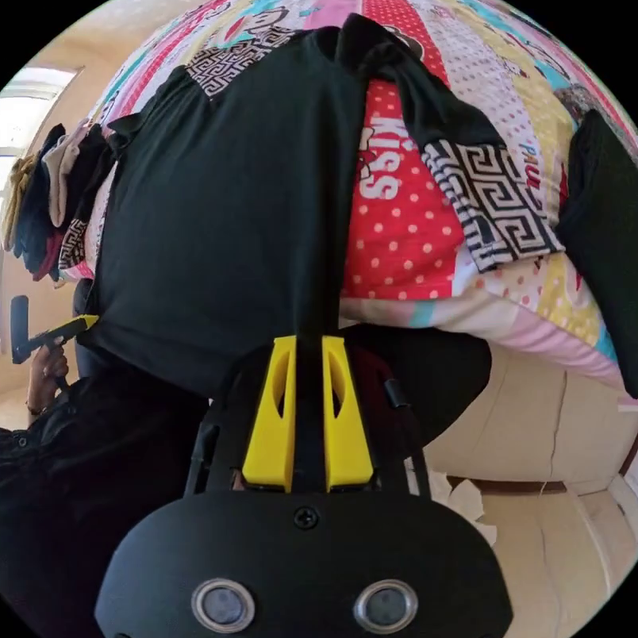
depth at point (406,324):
25.5cm.
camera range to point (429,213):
20.6cm.
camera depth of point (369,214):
22.3cm.
